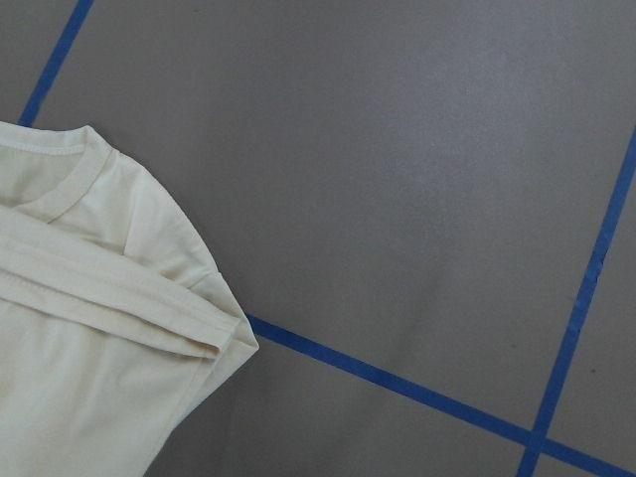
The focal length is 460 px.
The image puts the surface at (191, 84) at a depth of 32cm.
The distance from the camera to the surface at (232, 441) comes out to 29cm.
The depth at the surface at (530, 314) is 31cm.
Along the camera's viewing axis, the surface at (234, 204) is 31cm out.
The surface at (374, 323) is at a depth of 30cm.
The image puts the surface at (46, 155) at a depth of 31cm.
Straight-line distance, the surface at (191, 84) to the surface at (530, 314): 28cm.
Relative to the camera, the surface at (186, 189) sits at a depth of 31cm.
